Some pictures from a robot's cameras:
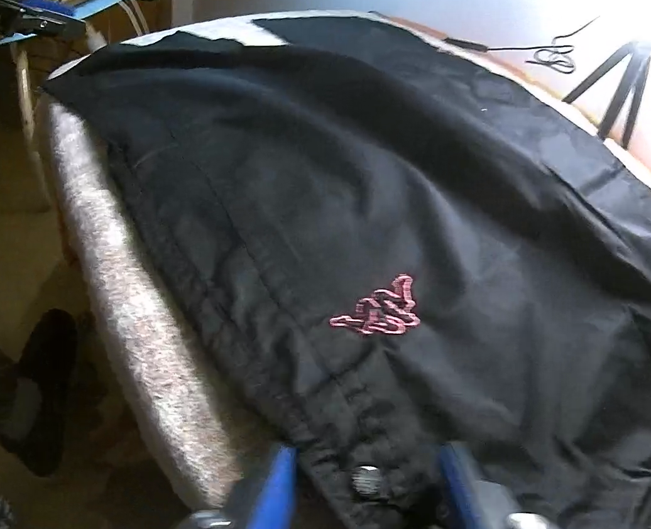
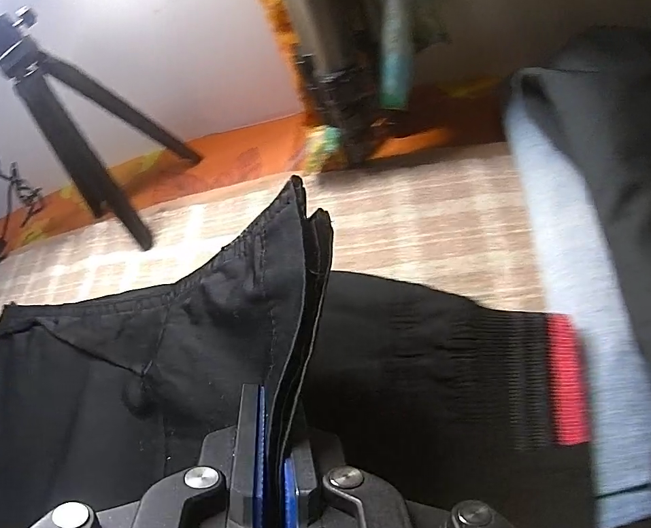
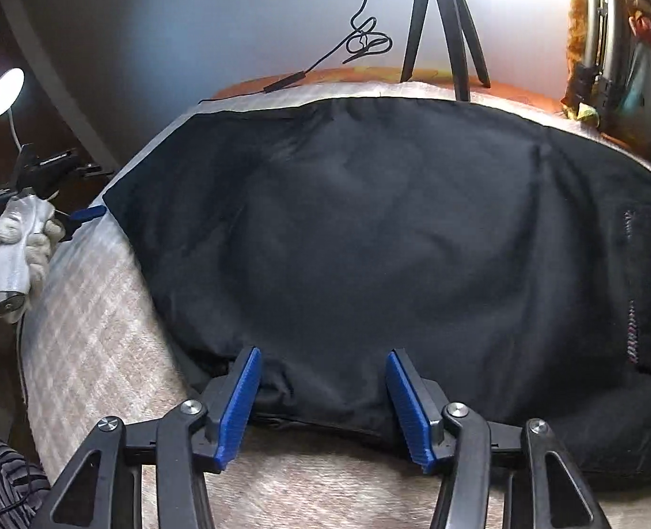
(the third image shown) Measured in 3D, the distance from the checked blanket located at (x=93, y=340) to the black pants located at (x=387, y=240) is 24 cm.
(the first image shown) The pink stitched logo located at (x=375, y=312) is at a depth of 15 cm.
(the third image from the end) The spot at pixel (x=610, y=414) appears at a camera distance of 12 cm.
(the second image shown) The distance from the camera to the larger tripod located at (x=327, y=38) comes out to 20 cm.
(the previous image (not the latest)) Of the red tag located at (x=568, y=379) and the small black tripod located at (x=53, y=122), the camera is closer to the red tag.
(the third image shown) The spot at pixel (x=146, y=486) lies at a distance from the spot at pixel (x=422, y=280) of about 19 cm.
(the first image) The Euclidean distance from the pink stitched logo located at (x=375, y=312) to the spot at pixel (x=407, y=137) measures 13 cm.
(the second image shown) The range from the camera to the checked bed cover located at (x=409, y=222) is 23 cm.
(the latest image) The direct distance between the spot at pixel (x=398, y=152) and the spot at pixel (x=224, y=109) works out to 32 cm.
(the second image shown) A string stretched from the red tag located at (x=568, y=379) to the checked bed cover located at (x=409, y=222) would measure 12 cm.
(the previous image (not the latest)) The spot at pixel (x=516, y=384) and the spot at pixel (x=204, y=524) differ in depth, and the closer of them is the spot at pixel (x=204, y=524).
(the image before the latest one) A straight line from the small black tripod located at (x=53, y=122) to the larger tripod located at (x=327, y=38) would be 18 cm long.
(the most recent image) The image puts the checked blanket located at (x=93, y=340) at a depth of 19 cm.
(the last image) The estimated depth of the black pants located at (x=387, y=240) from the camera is 16 cm.
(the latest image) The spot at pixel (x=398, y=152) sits 21 cm from the camera.
